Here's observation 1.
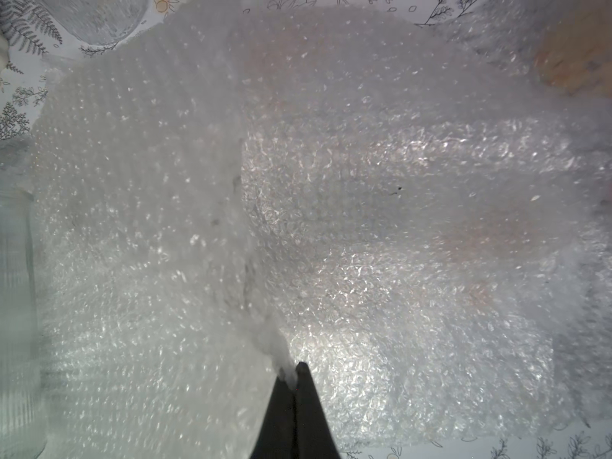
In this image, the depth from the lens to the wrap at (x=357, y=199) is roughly 21.4 cm.
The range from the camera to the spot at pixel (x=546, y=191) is 21.2 cm.
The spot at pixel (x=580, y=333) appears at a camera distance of 20.8 cm.
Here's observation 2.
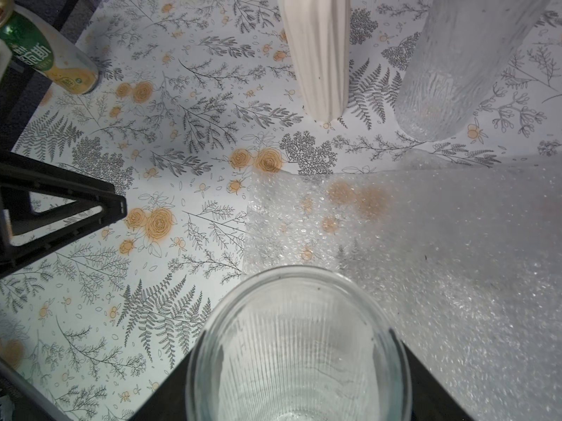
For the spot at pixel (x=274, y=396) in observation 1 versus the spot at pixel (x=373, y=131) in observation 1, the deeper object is the spot at pixel (x=373, y=131) in observation 1.
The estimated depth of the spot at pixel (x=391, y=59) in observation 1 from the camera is 21.9 cm.
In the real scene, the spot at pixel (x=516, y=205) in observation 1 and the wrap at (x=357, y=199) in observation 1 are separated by 12.3 cm, point to point.
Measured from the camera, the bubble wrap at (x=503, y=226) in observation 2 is 23.6 cm away.
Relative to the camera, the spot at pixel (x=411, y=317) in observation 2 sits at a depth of 23.8 cm.
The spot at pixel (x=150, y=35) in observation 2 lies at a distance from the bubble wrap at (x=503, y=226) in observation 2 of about 59.6 cm.
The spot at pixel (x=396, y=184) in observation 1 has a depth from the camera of 21.4 cm.
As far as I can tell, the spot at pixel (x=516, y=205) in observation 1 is 21.2 cm from the camera.
